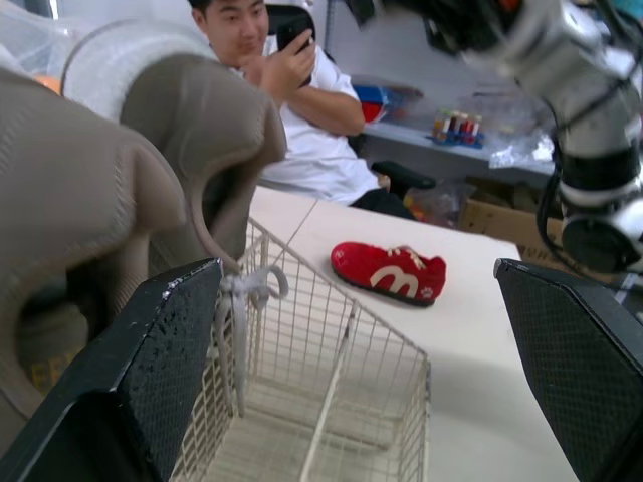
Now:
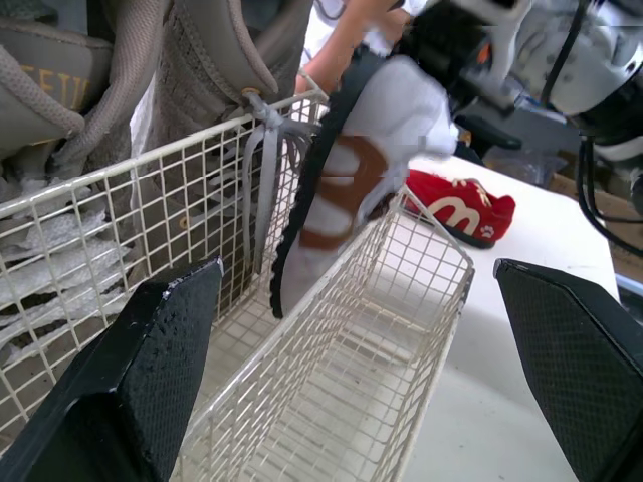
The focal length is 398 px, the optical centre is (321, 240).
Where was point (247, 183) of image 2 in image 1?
[223, 346]
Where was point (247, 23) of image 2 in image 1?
[204, 216]
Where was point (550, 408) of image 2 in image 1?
on the gripper
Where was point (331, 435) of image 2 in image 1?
out of view
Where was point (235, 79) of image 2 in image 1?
hidden
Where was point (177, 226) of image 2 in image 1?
hidden
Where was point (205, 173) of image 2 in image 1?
hidden
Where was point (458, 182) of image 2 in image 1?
[392, 251]
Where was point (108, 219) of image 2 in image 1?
hidden
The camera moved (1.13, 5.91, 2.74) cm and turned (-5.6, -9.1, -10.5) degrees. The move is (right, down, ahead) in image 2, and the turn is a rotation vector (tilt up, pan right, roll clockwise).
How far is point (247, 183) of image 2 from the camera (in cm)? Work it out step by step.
Match in image 1: (223, 346)
Lens distortion: small
Corrected for the turn = (223, 346) rotated by (5.6, 9.1, 10.5) degrees = (276, 290)
Disparity in y = 290 − 183 = 107 px
Pixels from centre = 290 − 240 = 50 px
Depth = (focal length × move down − pixels from centre × move ahead) / disparity = (398 × 5.91 − 50 × 2.74) / 107 = (2352.18 − 137) / 107 = 2215.18 / 107 = 20.7 cm
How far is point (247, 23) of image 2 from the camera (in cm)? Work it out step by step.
Match in image 1: (204, 216)
Lens distortion: small
Corrected for the turn = (204, 216) rotated by (5.6, 9.1, 10.5) degrees = (278, 163)
Disparity in y = 163 − 23 = 140 px
Pixels from centre = 163 − 240 = -77 px
Depth = (focal length × move down − pixels from centre × move ahead) / disparity = (398 × 5.91 − (-77) × 2.74) / 140 = (2352.18 − (-210.98)) / 140 = 2563.16 / 140 = 18.3 cm
